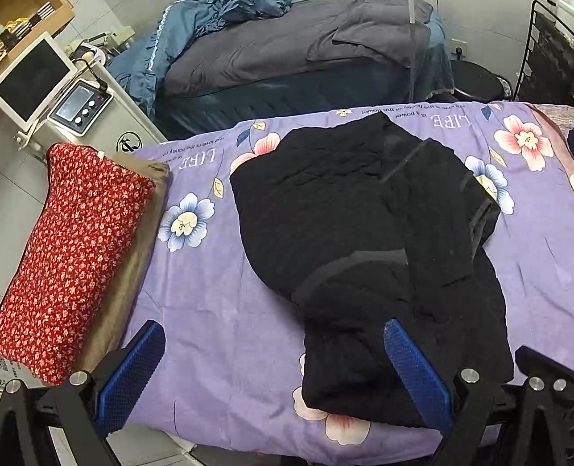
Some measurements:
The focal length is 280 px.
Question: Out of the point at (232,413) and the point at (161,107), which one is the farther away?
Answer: The point at (161,107).

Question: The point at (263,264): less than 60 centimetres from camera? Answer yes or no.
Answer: Yes.

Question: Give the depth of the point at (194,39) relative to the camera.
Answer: 116.7 centimetres.

